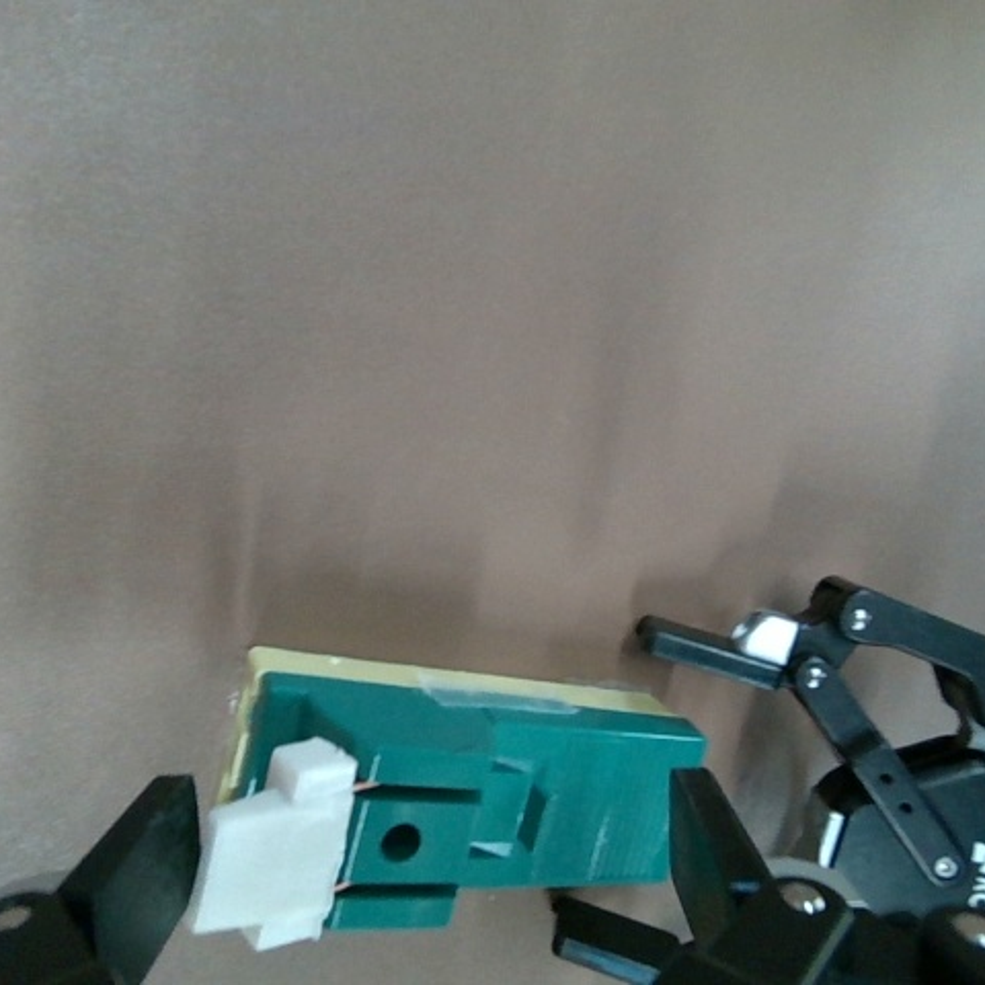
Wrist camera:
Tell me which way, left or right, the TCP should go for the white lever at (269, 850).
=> left
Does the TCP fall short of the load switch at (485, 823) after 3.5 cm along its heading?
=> nope
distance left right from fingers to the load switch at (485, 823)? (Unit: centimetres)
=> right: 1.0 cm
